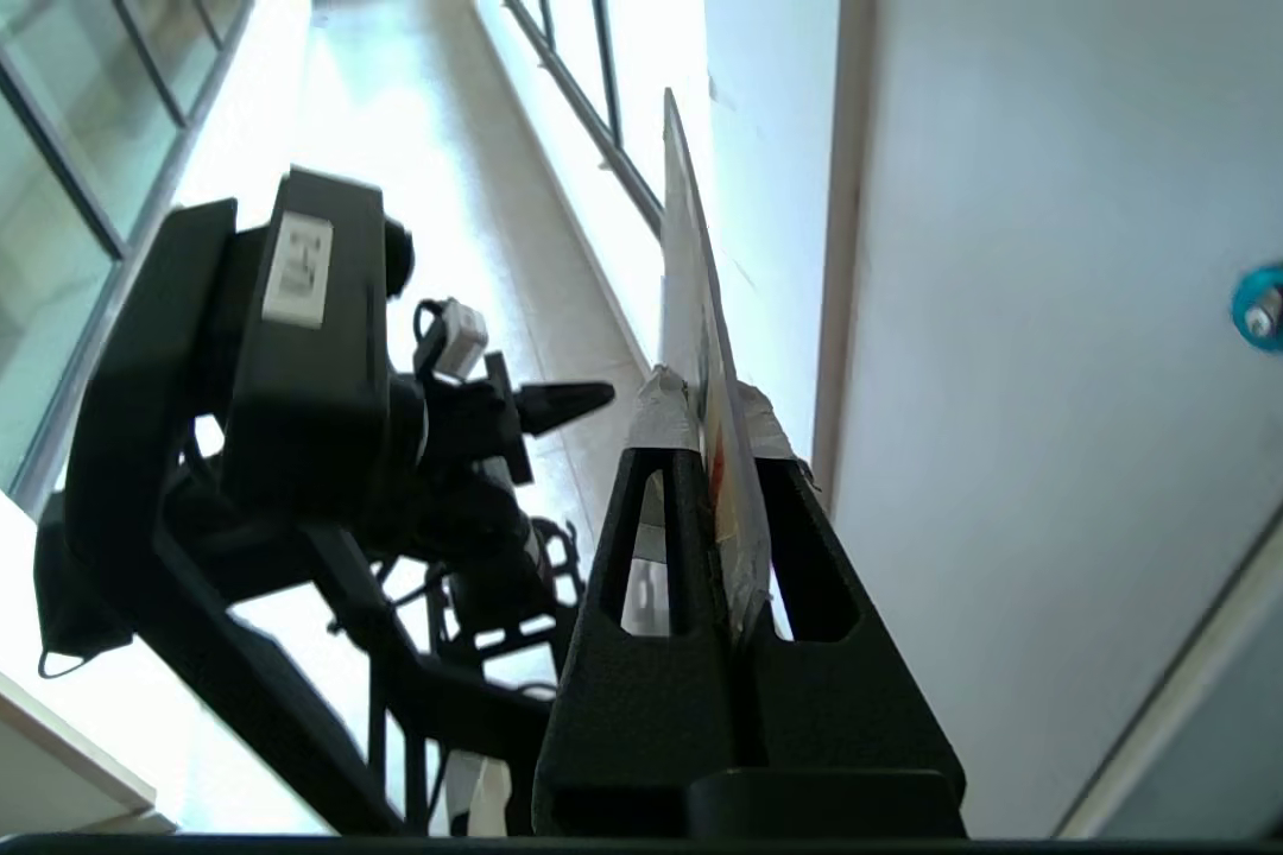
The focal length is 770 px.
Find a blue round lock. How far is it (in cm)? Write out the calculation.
Position in the image: (1278, 295)
Opposite edges: (1278, 264), (1278, 352)
Size in the image = 352 − 264 = 88 px
Actual size ≈ 4.8 cm
Depth = focal length × actual size / size in the image = 770 × 4.8 / 88 = 42.0 cm
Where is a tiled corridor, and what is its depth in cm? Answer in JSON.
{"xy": [481, 200], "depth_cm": 331.7}
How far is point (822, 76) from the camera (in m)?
0.76
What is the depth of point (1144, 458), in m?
0.52
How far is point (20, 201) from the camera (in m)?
1.88
